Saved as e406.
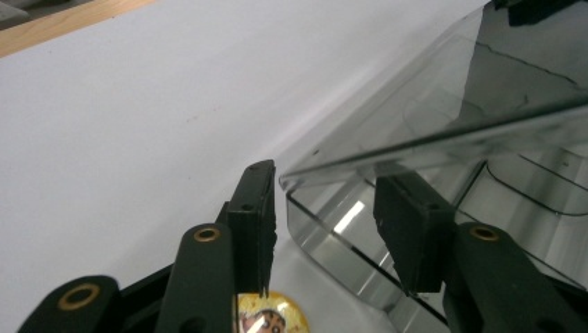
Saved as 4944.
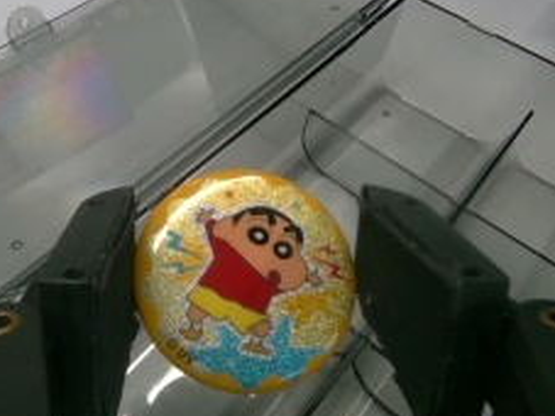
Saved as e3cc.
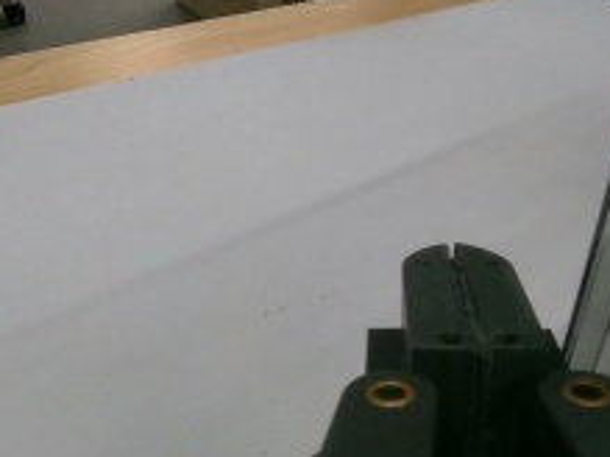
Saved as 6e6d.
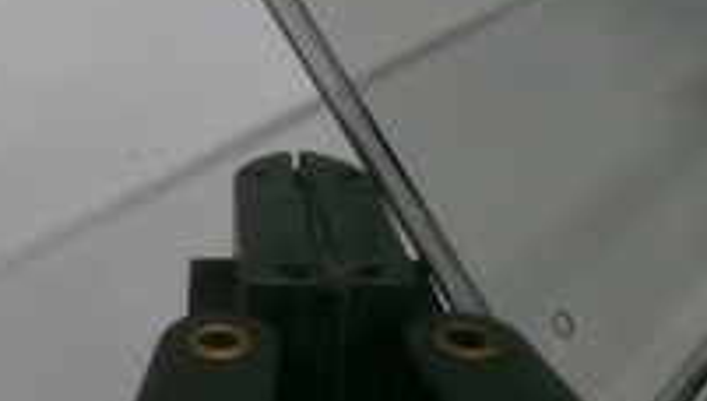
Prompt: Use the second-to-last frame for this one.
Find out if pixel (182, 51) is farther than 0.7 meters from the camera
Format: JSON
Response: {"answer": false}

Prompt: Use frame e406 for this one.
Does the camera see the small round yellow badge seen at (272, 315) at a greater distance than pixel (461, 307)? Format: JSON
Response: {"answer": true}

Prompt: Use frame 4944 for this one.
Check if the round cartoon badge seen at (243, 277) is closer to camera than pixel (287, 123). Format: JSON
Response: {"answer": true}

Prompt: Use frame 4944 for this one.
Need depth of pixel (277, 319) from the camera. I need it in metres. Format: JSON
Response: {"answer_m": 0.088}

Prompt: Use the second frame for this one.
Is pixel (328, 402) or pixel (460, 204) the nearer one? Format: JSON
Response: {"answer": "pixel (328, 402)"}

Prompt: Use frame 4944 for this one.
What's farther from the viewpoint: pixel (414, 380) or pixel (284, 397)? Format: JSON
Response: {"answer": "pixel (284, 397)"}

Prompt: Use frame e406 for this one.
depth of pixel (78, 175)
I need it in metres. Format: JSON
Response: {"answer_m": 0.187}

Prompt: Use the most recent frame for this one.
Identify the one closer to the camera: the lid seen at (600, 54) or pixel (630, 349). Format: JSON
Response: {"answer": "pixel (630, 349)"}

